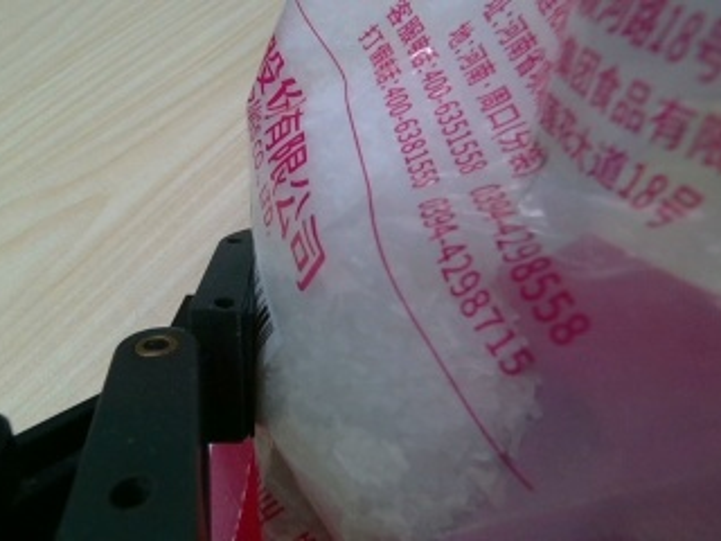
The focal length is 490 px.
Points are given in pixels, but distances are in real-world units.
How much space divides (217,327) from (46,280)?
10.9 centimetres

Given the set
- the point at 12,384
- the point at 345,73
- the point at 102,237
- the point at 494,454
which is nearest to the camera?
the point at 494,454

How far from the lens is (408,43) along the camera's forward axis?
0.081 meters

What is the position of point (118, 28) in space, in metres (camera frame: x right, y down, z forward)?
(-0.119, -0.119, 0.229)

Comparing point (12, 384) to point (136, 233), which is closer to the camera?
point (12, 384)

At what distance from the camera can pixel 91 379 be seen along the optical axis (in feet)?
0.445

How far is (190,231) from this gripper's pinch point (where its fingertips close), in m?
0.079

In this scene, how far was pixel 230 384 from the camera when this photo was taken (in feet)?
0.264

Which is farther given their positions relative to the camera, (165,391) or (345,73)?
(345,73)

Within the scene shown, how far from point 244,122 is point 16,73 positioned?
4.72 inches

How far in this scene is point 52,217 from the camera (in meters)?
0.167

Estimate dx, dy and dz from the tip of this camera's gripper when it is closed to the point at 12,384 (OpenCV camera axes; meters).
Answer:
(-0.102, 0.026, 0.021)

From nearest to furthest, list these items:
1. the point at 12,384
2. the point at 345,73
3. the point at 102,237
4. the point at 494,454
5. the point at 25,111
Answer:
the point at 494,454, the point at 345,73, the point at 12,384, the point at 102,237, the point at 25,111

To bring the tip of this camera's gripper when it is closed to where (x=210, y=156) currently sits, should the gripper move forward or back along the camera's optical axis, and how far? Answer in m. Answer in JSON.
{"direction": "forward", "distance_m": 0.068}

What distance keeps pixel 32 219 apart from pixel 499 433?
0.581ft

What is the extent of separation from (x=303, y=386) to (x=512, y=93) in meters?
0.053

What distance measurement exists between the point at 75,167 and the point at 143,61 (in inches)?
2.59

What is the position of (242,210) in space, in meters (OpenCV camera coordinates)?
(-0.042, -0.021, 0.168)

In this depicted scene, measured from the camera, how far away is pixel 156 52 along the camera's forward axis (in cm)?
21.7

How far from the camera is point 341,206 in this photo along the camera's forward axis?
7.7cm

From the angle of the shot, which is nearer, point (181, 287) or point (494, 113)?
point (494, 113)

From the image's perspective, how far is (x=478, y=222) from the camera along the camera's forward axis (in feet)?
0.209

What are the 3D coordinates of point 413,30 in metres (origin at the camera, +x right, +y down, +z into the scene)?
(0.009, -0.039, 0.081)

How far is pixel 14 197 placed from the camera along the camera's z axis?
0.173 meters

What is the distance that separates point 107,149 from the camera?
0.605 ft

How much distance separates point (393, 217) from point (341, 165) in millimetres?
15

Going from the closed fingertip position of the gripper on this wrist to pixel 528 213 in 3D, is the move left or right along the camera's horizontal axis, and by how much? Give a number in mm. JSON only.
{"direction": "right", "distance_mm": 21}
